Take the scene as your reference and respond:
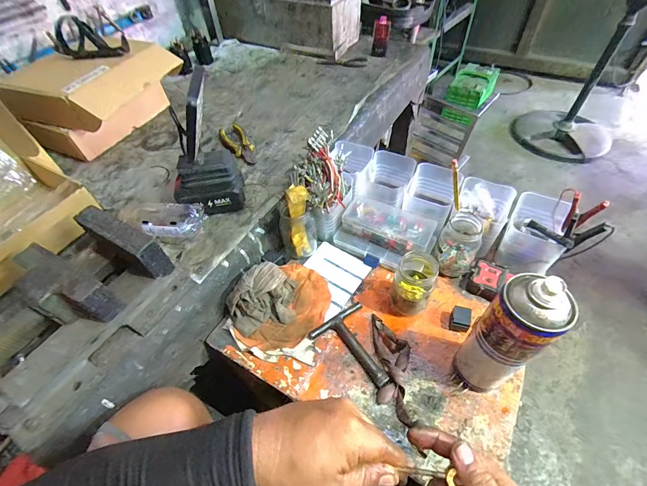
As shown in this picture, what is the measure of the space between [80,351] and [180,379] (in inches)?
5.94

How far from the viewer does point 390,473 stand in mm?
286

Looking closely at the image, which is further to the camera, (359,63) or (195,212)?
(359,63)

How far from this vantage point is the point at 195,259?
515mm

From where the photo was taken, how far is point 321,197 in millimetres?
525

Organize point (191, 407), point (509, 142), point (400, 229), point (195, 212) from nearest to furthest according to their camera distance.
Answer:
1. point (191, 407)
2. point (195, 212)
3. point (400, 229)
4. point (509, 142)

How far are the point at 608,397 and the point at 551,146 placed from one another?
1126 millimetres

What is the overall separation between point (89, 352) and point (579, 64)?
2.58 meters

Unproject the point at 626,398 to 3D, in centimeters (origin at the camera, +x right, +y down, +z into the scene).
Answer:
(81.5, 41.7, 85.2)

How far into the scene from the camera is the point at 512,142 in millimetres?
1533

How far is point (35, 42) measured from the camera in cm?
70.1

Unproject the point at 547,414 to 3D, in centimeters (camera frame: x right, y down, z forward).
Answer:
(58.6, 44.9, 83.0)

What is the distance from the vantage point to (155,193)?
0.62 m

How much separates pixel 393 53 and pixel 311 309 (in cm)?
89.2

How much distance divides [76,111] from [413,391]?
2.524 feet

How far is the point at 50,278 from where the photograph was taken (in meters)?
0.38

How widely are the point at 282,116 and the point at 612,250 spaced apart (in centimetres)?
128.4

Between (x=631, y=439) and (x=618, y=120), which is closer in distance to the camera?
(x=631, y=439)

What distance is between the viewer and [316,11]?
0.90m

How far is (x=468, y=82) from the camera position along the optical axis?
1546 millimetres

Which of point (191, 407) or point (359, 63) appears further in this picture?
point (359, 63)

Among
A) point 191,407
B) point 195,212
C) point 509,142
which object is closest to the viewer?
point 191,407

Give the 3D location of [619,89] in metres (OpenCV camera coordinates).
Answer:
(1.645, -0.851, 1.759)
